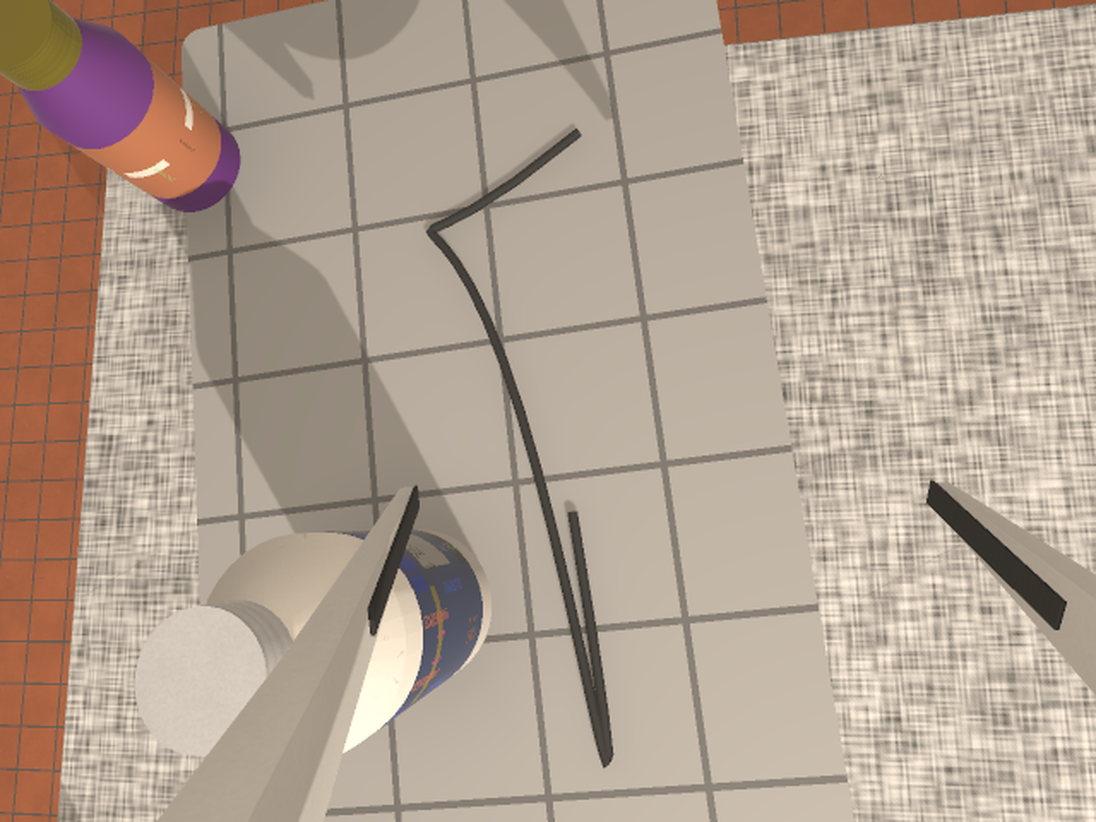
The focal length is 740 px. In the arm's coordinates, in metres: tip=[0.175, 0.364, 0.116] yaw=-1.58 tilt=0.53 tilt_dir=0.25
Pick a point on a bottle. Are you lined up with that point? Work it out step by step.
Bottle: at (279, 596)
Spot straight below the gripper: (668, 506)
Gap right in the image ≈ -0.093 m
Gap up in the image ≈ -0.023 m
Image right, in the arm's axes = (cos(yaw), sin(yaw)) = (cos(-1.58), sin(-1.58)) = (-0.009, -1.000)
Image up, in the arm's axes = (-sin(yaw), cos(yaw)) = (1.000, -0.009)
Move = gap right × image right + gap up × image up = -0.093 × (-0.009, -1.000) + (-0.023) × (1.000, -0.009) = (-0.022, 0.093) m
New position = tip + move = (0.175, 0.364) + (-0.022, 0.093) = (0.153, 0.457) m
Distance to move = √((-0.022)² + 0.093²) = 0.096 m
Lined up (within 0.02 m)? 0.096 ≥ 0.02, so no
